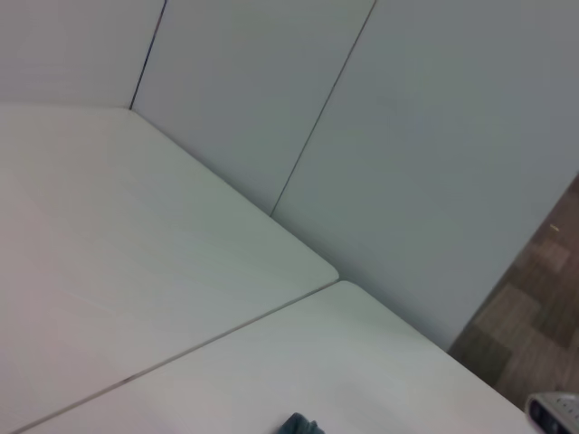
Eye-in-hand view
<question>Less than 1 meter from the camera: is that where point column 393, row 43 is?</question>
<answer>yes</answer>
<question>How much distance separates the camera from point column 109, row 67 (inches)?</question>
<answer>40.7</answer>
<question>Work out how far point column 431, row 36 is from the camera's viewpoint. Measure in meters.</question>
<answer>0.819</answer>
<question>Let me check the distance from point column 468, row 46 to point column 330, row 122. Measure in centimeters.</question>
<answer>24.2</answer>
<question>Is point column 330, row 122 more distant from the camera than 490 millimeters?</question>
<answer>yes</answer>
